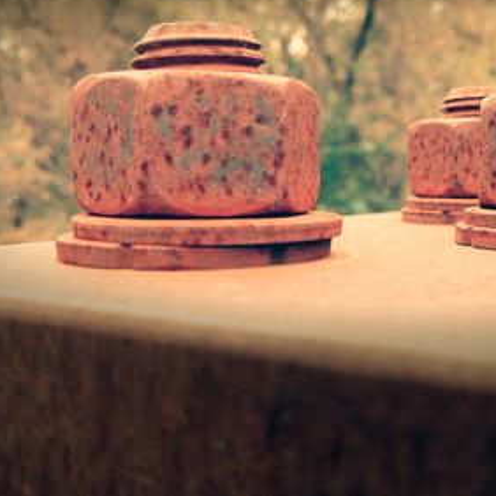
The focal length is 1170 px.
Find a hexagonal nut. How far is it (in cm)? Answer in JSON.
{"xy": [194, 143], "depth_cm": 20.4}
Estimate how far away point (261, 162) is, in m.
0.206
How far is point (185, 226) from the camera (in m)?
0.204
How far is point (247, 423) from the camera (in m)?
0.181
